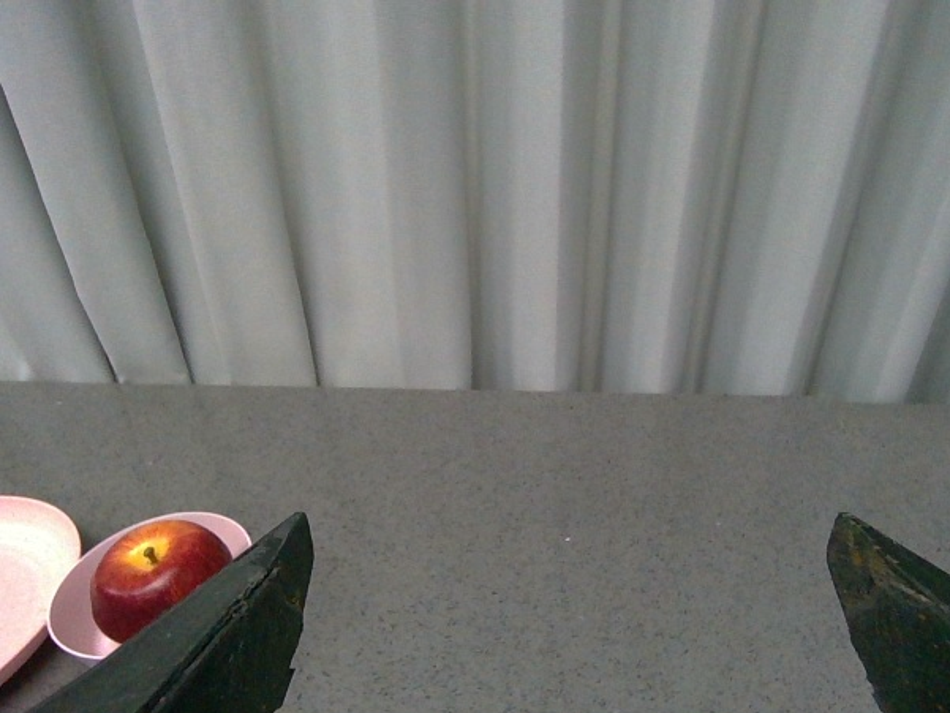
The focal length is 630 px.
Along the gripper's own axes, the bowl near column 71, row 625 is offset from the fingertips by 284 mm to the left, 259 mm down and 190 mm forward.
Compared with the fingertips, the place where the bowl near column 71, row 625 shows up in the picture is lower.
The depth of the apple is 369 mm.
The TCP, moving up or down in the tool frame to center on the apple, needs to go 206 mm down.
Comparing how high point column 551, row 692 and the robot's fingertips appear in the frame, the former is lower.
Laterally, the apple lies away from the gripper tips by 216 mm to the left.
